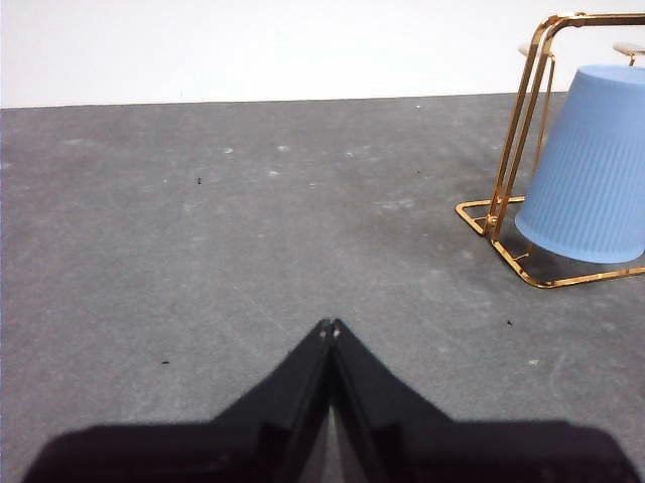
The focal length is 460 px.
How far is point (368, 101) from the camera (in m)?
0.741
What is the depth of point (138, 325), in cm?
30.4
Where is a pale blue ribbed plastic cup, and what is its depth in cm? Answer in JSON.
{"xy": [583, 208], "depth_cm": 29.1}
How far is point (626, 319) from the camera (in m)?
0.317
